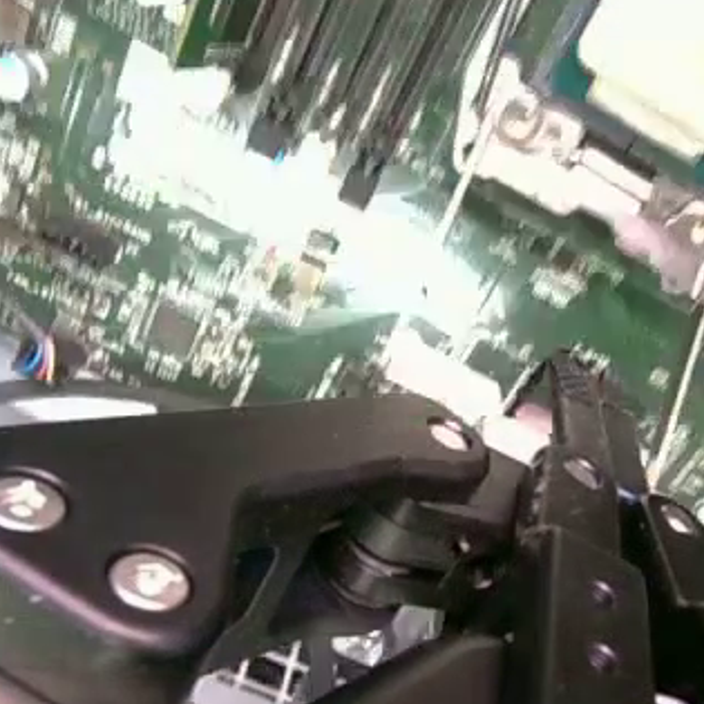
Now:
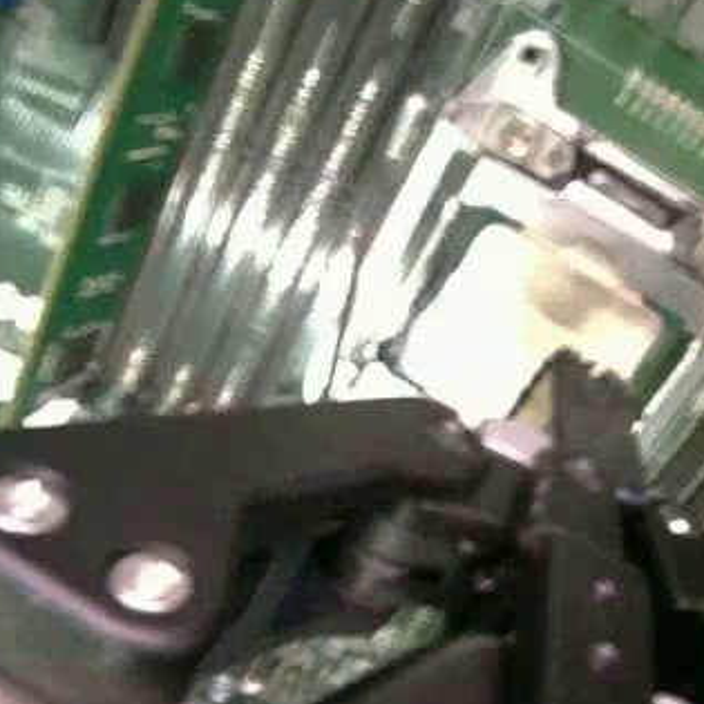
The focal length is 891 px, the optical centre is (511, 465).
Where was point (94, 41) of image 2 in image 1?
out of view
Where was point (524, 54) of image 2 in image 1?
out of view
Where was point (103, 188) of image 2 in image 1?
out of view
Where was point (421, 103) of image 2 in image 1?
out of view
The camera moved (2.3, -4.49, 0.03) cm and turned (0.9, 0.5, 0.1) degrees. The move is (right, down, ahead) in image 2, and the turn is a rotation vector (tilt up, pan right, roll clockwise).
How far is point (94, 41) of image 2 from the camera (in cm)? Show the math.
Same point in image 1: out of view, so can't triangulate
Depth ≈ 16.0 cm
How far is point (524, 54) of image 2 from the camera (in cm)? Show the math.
Same point in image 1: out of view, so can't triangulate
Depth ≈ 16.2 cm
